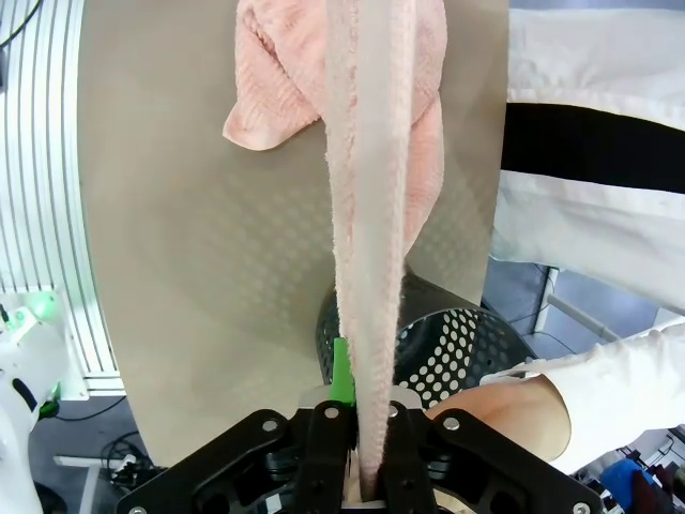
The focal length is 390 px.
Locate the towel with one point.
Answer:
(369, 215)

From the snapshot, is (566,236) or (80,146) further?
(566,236)

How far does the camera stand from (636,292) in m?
0.402

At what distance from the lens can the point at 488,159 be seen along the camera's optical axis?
549 mm

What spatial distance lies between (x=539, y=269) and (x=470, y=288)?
1445mm

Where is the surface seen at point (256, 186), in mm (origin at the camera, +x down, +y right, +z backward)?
(-97, -110, -474)

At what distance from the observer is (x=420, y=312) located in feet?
1.281

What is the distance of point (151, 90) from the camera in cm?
39.5

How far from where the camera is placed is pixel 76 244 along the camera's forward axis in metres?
0.549

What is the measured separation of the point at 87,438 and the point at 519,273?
2.321 metres

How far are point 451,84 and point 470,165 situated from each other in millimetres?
125

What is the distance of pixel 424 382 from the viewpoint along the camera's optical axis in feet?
1.939

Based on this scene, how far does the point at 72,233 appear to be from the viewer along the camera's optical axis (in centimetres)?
54.3

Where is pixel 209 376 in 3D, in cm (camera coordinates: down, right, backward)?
(17.1, -20.4, -54.8)

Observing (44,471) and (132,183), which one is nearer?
(132,183)

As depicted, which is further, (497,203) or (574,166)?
(497,203)

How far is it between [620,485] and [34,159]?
2932mm

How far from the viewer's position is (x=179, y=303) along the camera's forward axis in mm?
497
